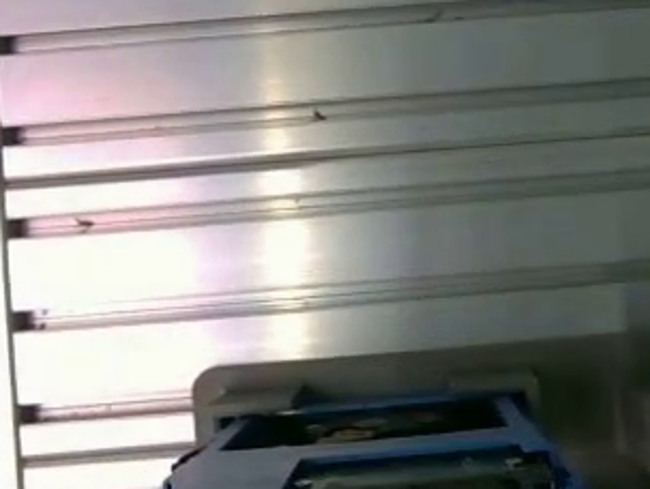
Query: Does the surface at column 159, row 442 or the surface at column 322, row 455 sit farther from the camera?
Result: surface at column 159, row 442
Query: What's the range from the camera to the surface at column 97, row 84 in mm? Just the number.
Result: 383
Query: Any idea how far the surface at column 153, row 282 is from the surface at column 159, row 442 in mm? Just the number.
Result: 69
Query: Does the surface at column 389, row 382 fall at a range of less than 790 mm from the camera? (yes/no)
Result: yes
Query: In three-dimensional space, how far apart are the surface at column 119, row 179 and the surface at column 97, row 84 in mm? Just the number.
Result: 42
